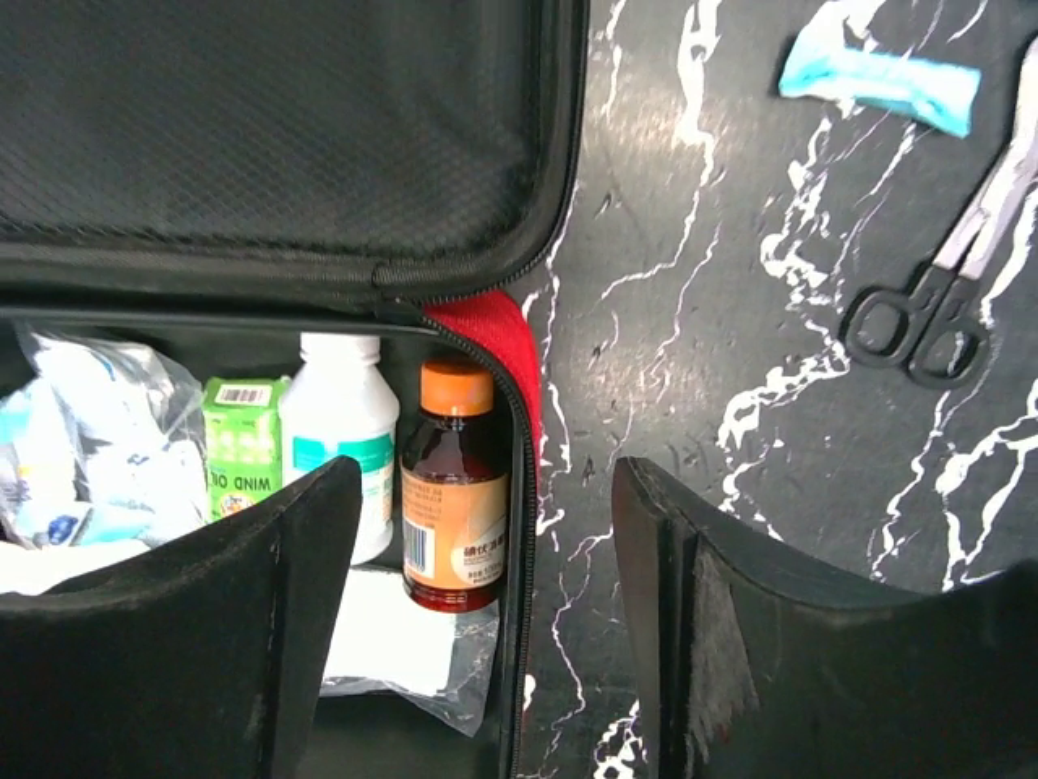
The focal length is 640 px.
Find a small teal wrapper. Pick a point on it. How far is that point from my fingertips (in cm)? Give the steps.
Where the fingertips would meet: at (485, 467), depth ≈ 14.9 cm
Small teal wrapper: at (928, 90), depth ≈ 23.6 cm
Ahead = object depth − fingertip depth = 23.6 − 14.9 = 8.7 cm
Right of the fingertips ≈ 16.1 cm
Down from the fingertips ≈ -13.1 cm
Straight-line distance = √(ahead² + right² + down²) = √(8.7² + 16.1² + (-13.1)²) = 22.5 cm
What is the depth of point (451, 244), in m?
0.169
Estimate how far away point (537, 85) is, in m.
0.173
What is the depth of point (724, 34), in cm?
23.3
